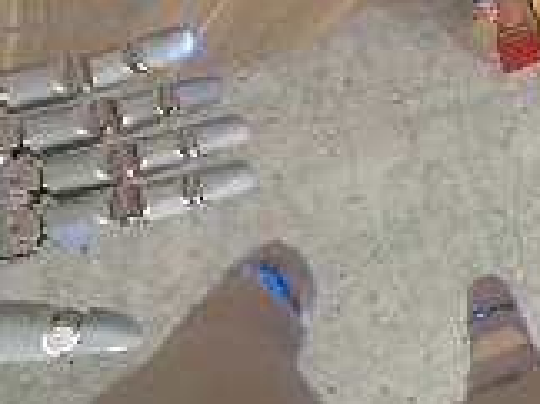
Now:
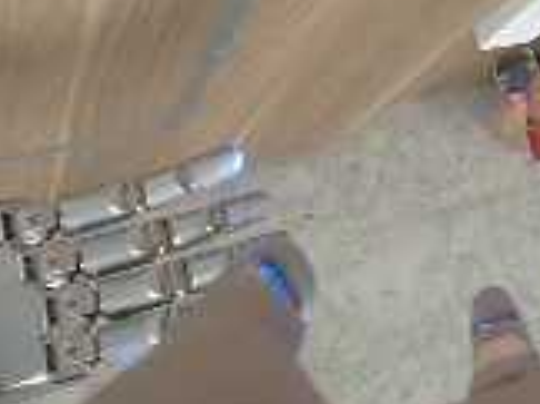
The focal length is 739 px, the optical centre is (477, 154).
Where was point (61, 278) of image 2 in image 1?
[3, 155]
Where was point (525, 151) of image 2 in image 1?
[493, 62]
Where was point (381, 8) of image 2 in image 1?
out of view
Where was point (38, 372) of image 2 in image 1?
out of view
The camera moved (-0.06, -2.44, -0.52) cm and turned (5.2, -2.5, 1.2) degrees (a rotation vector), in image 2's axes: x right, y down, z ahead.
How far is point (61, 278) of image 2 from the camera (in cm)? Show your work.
In image 1: (3, 155)
Lens distortion: small, but non-square pixels can throw off triangulation
Estimated depth ≈ 37.5 cm
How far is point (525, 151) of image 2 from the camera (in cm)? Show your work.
In image 1: (493, 62)
Lens distortion: small, but non-square pixels can throw off triangulation
Estimated depth ≈ 119.3 cm
